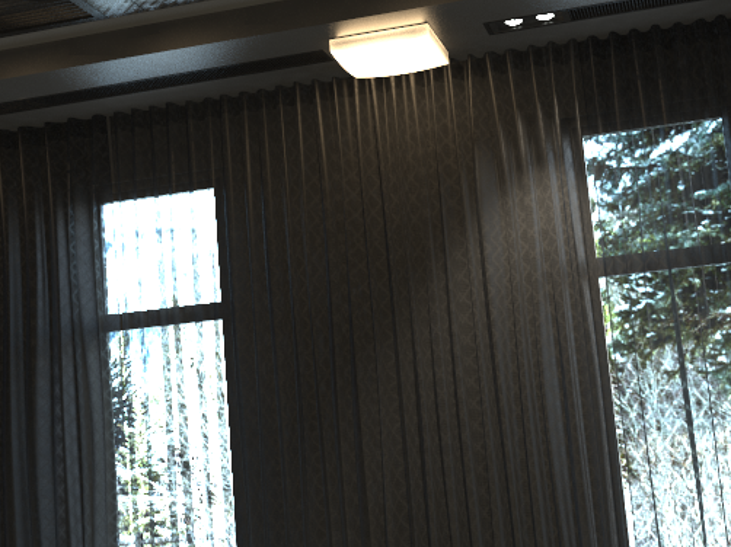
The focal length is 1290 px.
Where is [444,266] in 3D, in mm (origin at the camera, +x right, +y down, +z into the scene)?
(401, -35, 6554)

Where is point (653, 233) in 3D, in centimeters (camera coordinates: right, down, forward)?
(143, -20, 645)

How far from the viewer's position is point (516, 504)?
6.33 m

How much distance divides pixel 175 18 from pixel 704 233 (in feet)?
9.13

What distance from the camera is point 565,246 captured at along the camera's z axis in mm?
6507

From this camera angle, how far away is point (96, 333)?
7124 mm

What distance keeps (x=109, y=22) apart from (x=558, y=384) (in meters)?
2.85

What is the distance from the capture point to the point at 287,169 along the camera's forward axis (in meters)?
6.83

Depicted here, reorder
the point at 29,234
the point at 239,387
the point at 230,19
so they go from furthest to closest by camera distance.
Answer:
the point at 29,234 > the point at 239,387 > the point at 230,19

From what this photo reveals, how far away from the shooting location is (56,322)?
23.2ft

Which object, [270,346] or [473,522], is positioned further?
[270,346]

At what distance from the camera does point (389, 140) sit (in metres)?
6.81

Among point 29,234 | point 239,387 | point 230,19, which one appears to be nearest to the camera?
point 230,19

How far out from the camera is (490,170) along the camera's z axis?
662cm

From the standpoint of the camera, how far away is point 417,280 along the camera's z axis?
6706 millimetres

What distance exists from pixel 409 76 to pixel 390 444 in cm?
191

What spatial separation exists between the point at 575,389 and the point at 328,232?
4.89 feet

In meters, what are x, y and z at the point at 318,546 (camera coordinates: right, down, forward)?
(-0.24, 1.39, 6.61)

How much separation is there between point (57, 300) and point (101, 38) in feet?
5.03

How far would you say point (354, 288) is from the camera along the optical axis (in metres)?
6.68

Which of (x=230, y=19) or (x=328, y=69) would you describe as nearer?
(x=230, y=19)

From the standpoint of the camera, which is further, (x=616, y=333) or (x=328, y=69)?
(x=328, y=69)

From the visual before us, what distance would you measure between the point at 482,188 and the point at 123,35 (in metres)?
1.96
